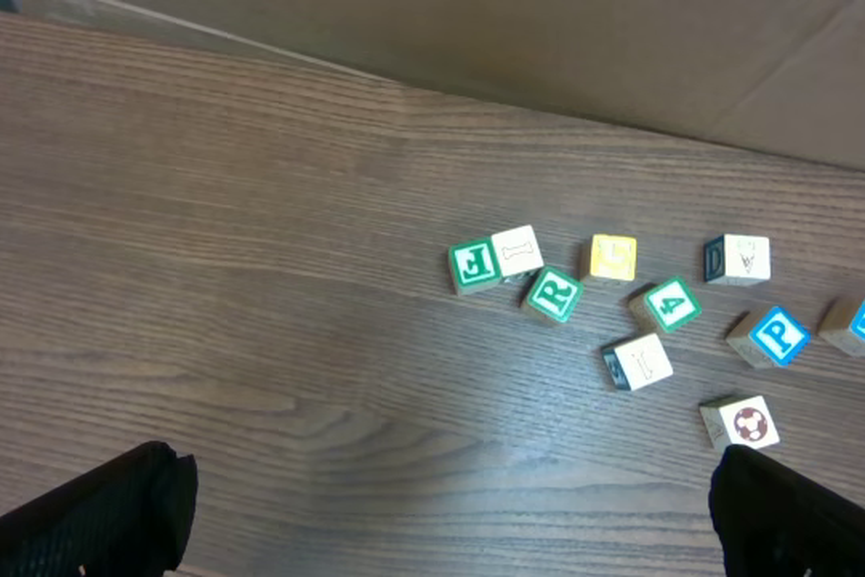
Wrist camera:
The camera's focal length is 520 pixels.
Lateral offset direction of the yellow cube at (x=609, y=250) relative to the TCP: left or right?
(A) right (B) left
A
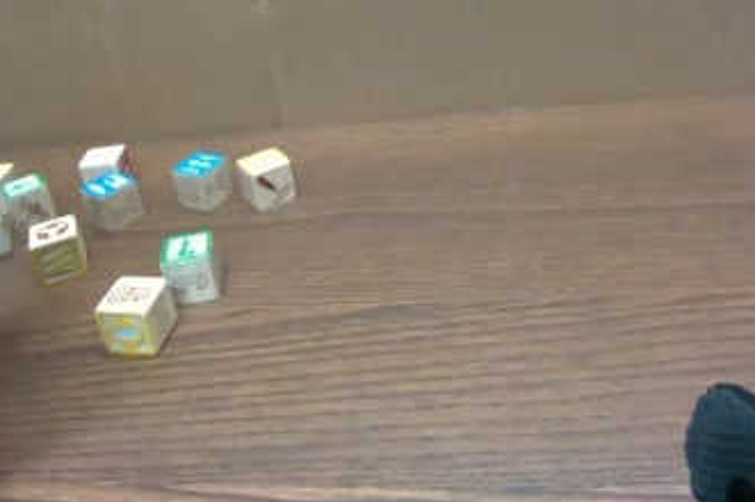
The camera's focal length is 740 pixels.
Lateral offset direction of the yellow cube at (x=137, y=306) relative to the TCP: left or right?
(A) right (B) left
B
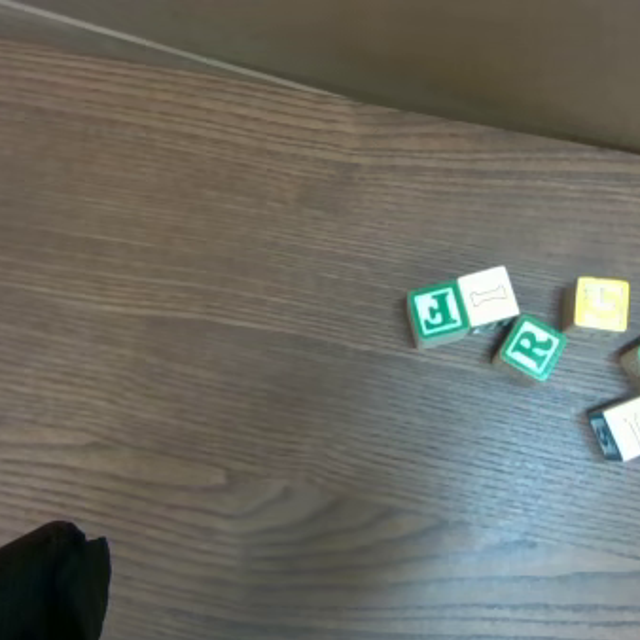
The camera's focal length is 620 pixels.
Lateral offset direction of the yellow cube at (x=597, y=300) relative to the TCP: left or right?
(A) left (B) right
B
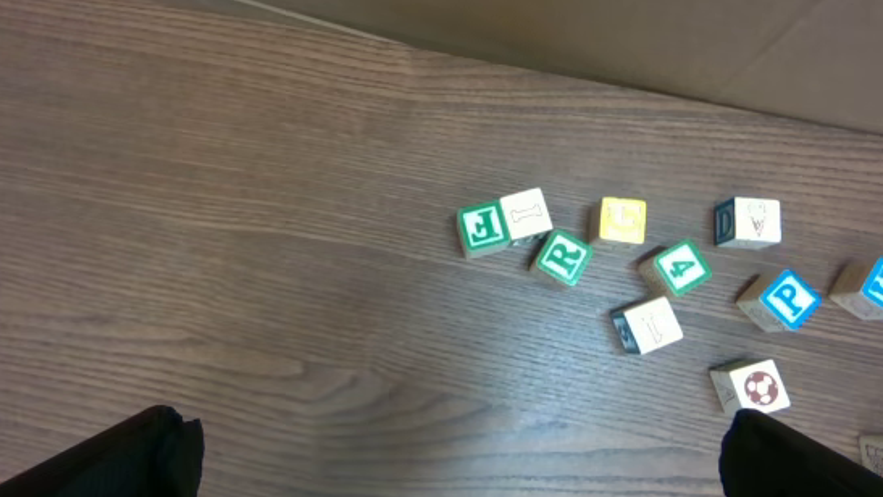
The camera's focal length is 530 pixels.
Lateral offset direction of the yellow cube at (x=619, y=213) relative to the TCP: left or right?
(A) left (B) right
B
